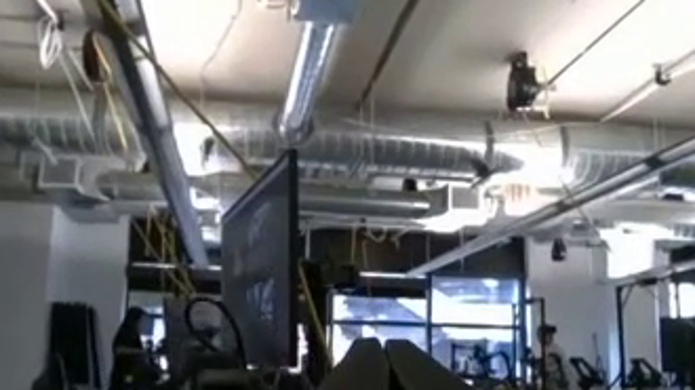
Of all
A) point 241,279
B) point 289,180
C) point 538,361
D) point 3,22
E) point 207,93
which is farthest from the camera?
point 538,361

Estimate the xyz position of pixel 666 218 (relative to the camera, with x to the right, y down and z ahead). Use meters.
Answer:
(2.332, 0.177, 5.059)

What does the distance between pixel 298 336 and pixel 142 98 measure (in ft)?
9.31

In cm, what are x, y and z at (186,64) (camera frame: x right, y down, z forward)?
(-89.1, -71.3, 379.3)

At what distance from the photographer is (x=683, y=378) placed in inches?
137.97

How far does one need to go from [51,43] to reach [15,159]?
130.1 centimetres

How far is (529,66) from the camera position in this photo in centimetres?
384.7

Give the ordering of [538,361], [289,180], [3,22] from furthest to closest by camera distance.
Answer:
[538,361]
[3,22]
[289,180]

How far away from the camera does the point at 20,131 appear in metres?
4.03

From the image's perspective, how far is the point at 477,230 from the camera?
5.28 meters

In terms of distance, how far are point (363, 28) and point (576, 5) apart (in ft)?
3.37

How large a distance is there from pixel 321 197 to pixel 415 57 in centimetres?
161.7

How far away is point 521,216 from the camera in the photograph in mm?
5145

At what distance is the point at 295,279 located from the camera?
1.05m

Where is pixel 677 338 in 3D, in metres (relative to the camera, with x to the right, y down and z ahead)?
(1.737, 0.760, 3.597)

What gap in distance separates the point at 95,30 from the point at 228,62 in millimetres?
768

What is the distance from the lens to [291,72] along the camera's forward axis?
11.989 ft

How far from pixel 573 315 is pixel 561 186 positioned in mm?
1084

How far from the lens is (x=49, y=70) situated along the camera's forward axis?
388.7 cm

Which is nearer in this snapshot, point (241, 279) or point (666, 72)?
point (241, 279)

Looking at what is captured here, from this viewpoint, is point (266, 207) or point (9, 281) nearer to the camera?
point (266, 207)

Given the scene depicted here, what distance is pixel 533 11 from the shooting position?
338.2 cm

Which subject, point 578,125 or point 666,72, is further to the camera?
point 578,125
